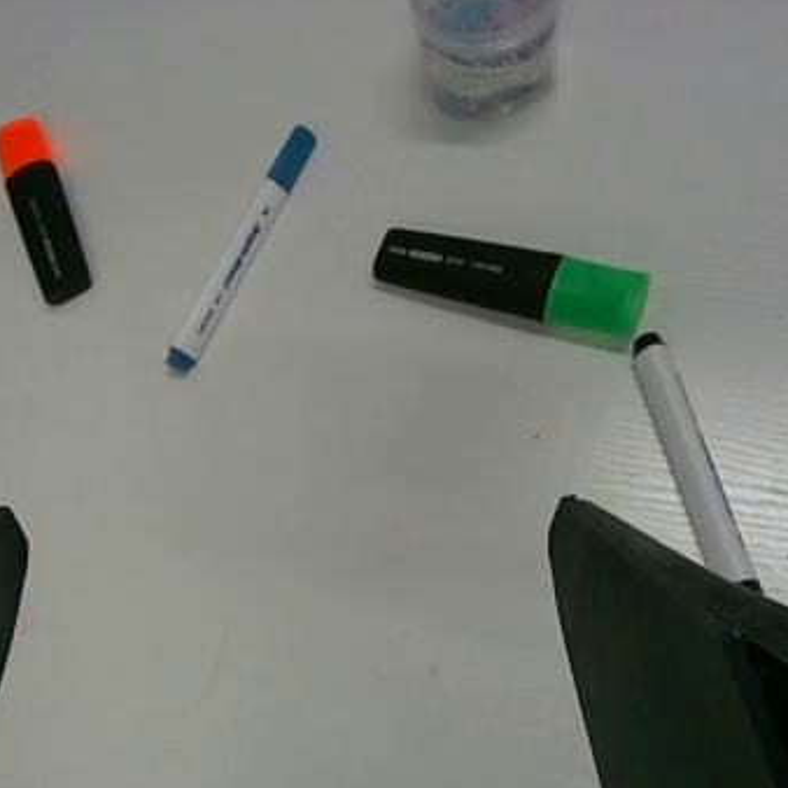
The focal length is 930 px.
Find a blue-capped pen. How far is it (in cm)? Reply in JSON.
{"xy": [245, 276], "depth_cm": 40.0}
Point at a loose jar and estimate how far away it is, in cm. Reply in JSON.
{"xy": [486, 19], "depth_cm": 35.7}
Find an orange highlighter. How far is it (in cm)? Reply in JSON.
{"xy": [40, 210], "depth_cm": 43.1}
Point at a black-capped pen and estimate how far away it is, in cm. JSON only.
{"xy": [693, 460], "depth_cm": 31.1}
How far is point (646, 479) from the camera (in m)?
0.318
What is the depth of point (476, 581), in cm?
32.3
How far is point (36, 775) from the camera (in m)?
0.346
